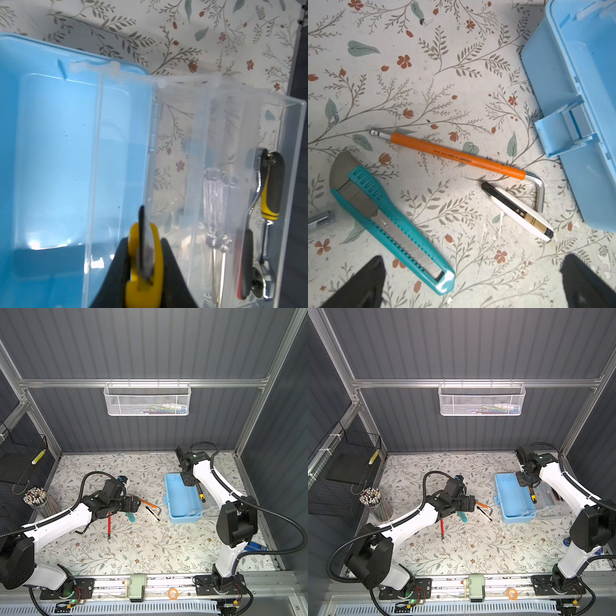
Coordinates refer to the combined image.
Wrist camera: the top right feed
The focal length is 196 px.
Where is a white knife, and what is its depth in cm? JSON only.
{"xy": [517, 211], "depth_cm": 22.7}
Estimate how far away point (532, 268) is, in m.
0.227
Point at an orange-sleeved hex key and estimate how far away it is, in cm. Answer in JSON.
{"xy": [453, 156], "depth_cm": 21.5}
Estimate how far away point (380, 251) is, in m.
0.188
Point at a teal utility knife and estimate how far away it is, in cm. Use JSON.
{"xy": [390, 221], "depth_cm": 19.5}
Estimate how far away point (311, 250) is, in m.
0.171
